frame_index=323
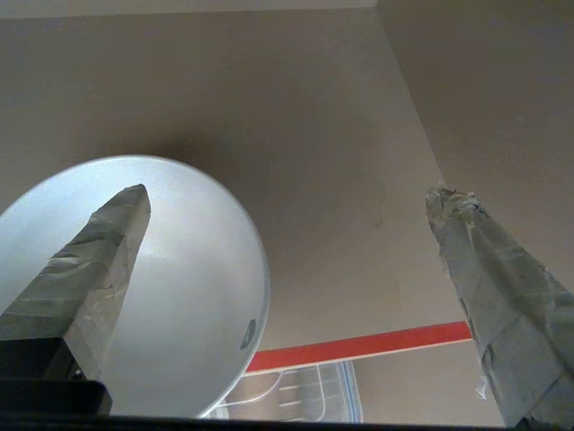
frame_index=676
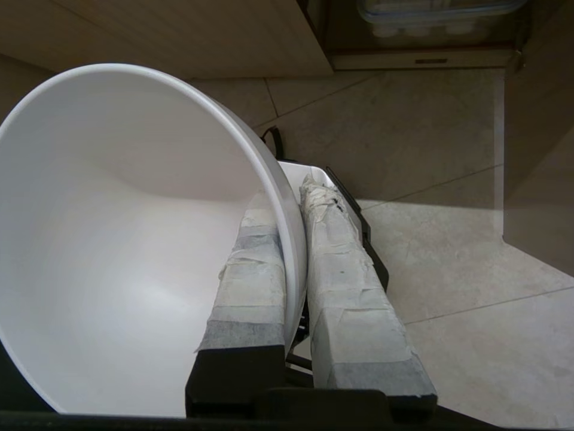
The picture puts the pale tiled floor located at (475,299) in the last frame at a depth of 102.7 centimeters.
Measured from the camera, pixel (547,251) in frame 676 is 70.0 centimeters away.
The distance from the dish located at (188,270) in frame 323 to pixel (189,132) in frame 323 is 10.4 centimeters.
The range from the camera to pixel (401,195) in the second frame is 106.5 centimeters.
